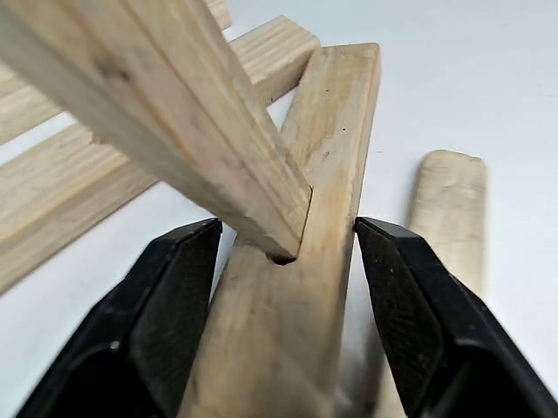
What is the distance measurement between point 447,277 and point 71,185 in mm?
143

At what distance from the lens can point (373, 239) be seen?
8.2 cm

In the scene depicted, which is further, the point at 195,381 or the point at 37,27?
the point at 195,381

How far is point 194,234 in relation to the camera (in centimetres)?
7.7

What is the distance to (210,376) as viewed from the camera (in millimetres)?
76

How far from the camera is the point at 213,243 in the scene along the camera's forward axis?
0.288ft

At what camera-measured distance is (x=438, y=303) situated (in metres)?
0.055

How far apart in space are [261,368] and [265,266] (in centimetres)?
2.9

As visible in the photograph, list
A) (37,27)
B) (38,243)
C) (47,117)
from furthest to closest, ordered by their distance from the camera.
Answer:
(47,117) > (38,243) > (37,27)

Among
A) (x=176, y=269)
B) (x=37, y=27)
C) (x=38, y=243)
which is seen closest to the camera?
(x=37, y=27)

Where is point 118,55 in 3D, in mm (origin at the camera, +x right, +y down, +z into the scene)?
(-27, -27, 43)

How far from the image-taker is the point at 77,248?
0.413ft

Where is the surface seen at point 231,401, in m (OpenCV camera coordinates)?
(-0.014, 0.050, 0.072)

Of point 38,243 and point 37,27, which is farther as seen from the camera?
point 38,243

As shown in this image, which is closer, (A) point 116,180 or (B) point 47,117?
(A) point 116,180

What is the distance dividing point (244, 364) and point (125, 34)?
0.080 m

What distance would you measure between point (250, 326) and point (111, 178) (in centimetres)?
9.4

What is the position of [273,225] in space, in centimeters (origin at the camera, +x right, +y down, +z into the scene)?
(-0.3, 0.2, 7.9)

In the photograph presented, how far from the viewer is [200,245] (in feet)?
0.258

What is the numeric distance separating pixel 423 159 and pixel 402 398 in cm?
11.1

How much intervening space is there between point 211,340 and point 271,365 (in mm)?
20

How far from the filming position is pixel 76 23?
0.038 meters

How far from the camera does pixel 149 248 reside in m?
0.069
